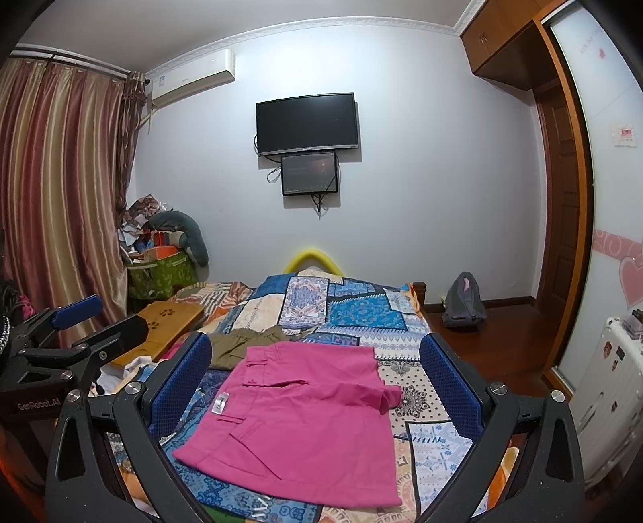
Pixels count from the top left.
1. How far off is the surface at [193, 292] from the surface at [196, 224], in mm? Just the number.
789
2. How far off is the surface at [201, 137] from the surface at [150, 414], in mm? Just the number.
2251
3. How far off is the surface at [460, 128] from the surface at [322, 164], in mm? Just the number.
1168
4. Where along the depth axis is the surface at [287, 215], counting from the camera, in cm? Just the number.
185.1
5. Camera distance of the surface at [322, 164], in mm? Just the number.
1645
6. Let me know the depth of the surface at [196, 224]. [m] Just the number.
1.869
